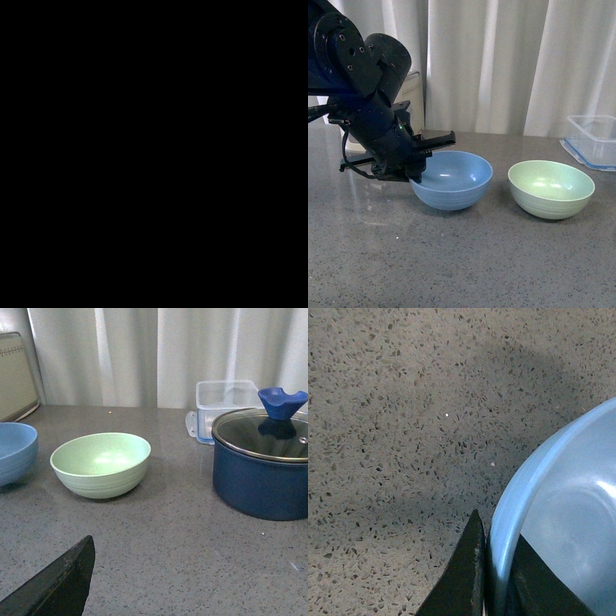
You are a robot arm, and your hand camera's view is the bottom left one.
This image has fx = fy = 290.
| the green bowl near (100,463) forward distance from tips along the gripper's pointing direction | 317 mm. |
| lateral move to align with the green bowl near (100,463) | Left by 136 mm. |
